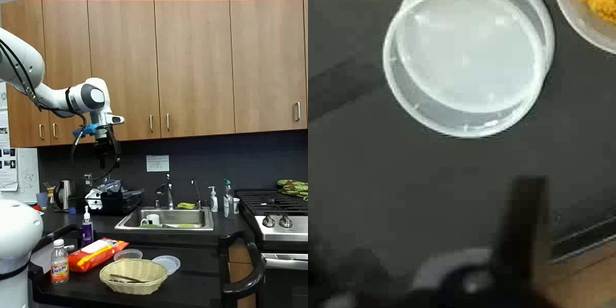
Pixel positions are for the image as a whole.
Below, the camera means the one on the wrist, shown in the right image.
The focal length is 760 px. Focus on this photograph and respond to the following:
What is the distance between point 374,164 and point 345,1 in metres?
0.14

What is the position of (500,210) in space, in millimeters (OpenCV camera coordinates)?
(34, 48, 645)

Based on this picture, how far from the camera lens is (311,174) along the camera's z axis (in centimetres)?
66.6

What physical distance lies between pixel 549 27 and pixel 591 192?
5.87 inches

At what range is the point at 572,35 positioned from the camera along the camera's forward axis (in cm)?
55.6

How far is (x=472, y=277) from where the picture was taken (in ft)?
0.38

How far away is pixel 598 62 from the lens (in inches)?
22.10

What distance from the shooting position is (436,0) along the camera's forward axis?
56.0cm

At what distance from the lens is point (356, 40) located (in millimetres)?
597

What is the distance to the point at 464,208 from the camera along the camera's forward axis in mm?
652

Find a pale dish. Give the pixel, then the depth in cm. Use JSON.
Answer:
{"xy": [471, 52], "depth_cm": 57.5}

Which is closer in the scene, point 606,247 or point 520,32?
point 520,32

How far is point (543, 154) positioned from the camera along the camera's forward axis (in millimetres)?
610

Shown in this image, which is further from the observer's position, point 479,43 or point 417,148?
point 417,148

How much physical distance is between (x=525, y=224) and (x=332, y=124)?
517 mm

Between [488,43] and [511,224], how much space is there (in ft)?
1.46

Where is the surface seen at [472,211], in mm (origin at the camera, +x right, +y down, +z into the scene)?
(10, 49, 651)
